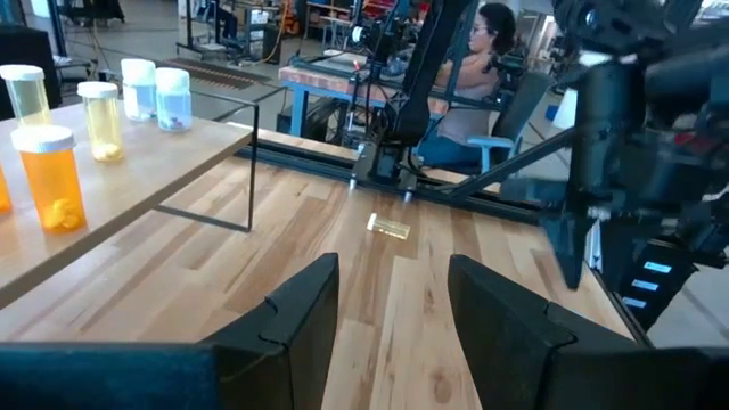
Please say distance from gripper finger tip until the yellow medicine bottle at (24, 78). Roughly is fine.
38 centimetres from the fingertips.

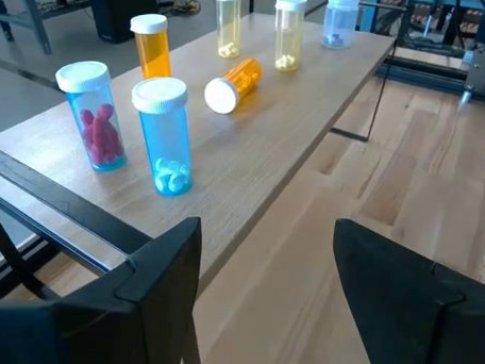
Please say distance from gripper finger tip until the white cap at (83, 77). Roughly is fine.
14 centimetres from the fingertips.

